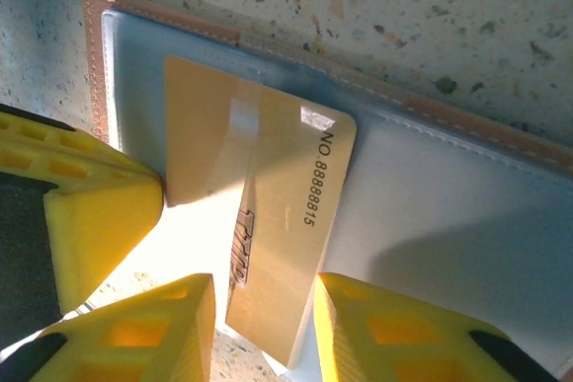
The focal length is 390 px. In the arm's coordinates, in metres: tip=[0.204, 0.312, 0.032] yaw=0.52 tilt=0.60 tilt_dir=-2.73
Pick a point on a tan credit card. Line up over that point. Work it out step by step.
Tan credit card: at (286, 205)
Where the gripper would land: (293, 260)
Offset right in the image ≈ -0.002 m
Offset up in the image ≈ 0.016 m
Image right, in the arm's axes = (cos(yaw), sin(yaw)) = (cos(0.52), sin(0.52)) = (0.868, 0.497)
Image up, in the arm's axes = (-sin(yaw), cos(yaw)) = (-0.497, 0.868)
Move = offset right * image right + offset up * image up = -0.002 * (0.868, 0.497) + 0.016 * (-0.497, 0.868) = (-0.010, 0.013) m
Goal = tip + move = (0.204, 0.312) + (-0.010, 0.013) = (0.194, 0.325) m
Length of the move = sqrt((-0.010)^2 + 0.013^2) = 0.016 m
Lined up before moving (within 0.02 m)? 0.016 < 0.02, so yes
